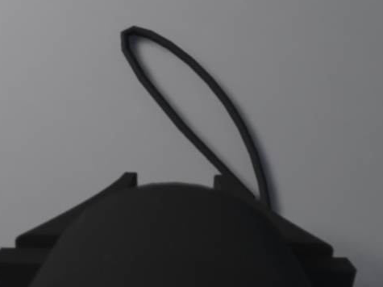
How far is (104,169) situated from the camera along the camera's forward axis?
0.635ft

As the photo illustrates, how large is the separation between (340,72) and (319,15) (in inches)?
1.78

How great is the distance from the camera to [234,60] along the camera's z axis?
0.650ft

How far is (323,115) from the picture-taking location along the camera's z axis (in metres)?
0.202

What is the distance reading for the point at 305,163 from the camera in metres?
0.202

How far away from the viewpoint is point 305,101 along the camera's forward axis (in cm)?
20.1

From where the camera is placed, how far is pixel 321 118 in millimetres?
202

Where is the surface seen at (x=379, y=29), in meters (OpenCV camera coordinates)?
(0.138, -0.084, 0.204)

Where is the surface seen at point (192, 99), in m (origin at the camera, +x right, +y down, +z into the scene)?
(0.000, -0.032, 0.197)

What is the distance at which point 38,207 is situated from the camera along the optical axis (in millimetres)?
191

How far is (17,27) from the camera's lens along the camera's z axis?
0.619 feet

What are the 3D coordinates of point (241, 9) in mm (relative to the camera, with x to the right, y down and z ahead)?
(37, -99, 198)

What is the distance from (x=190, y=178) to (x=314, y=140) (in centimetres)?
9.3

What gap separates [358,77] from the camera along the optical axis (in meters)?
0.203
